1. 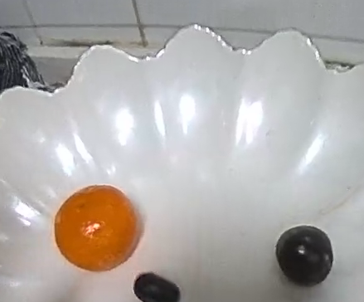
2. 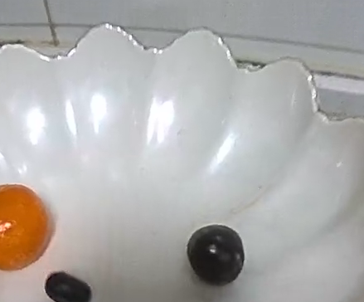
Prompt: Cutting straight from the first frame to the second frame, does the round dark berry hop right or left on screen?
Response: left

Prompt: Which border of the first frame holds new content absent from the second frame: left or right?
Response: left

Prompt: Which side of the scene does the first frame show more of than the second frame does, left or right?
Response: left

